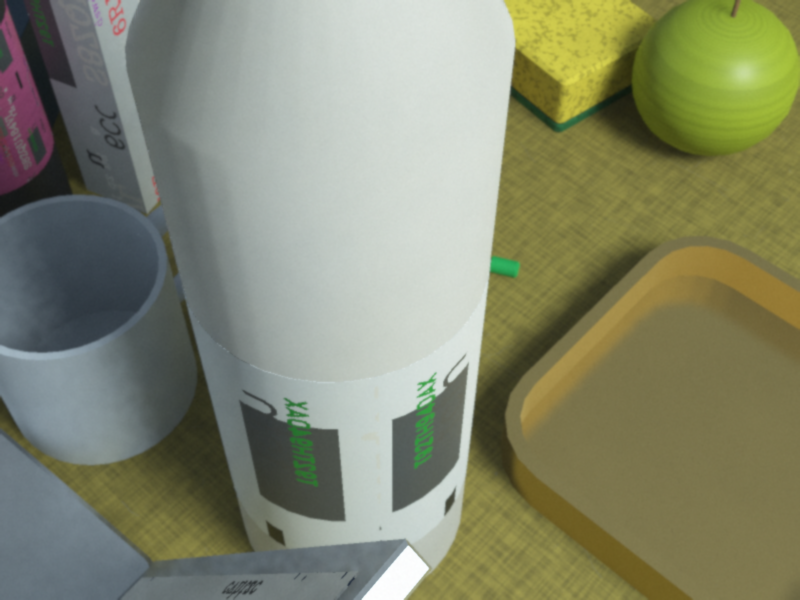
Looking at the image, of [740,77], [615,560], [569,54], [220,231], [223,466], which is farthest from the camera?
[569,54]

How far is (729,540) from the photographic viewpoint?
0.412 metres

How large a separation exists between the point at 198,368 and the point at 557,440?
0.518ft

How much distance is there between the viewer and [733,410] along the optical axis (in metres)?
0.448

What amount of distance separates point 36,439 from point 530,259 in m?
0.234

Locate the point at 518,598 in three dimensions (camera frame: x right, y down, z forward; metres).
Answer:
(0.045, 0.113, 0.401)

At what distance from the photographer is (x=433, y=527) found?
14.74 inches

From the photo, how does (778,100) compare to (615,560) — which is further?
(778,100)

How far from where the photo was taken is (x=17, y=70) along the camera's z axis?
0.443m

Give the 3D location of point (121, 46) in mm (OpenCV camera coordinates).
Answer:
(-118, -107, 447)

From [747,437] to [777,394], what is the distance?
0.089 feet

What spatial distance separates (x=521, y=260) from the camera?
50.1 cm

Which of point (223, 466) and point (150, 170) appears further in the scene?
point (150, 170)

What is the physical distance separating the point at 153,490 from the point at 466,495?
0.126m

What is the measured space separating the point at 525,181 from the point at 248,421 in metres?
0.266

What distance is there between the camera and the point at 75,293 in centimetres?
46.2

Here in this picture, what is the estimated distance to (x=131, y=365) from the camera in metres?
0.395

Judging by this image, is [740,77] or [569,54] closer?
[740,77]

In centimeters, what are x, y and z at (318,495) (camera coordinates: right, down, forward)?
(-2.5, 6.1, 32.8)

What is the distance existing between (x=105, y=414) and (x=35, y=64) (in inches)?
8.28

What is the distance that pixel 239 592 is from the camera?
0.860ft

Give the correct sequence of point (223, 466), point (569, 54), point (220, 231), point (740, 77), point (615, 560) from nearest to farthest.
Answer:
point (220, 231) → point (615, 560) → point (223, 466) → point (740, 77) → point (569, 54)

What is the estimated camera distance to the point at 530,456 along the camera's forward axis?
0.410 meters
